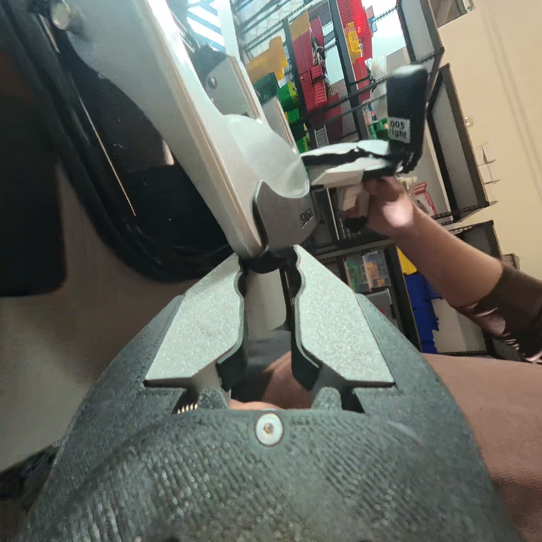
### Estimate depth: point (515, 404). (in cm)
20.0

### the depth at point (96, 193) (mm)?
120

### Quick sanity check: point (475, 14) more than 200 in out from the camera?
nope

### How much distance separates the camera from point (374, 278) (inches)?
82.8

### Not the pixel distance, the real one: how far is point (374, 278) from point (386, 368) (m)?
2.238

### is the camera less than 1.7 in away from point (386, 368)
nope

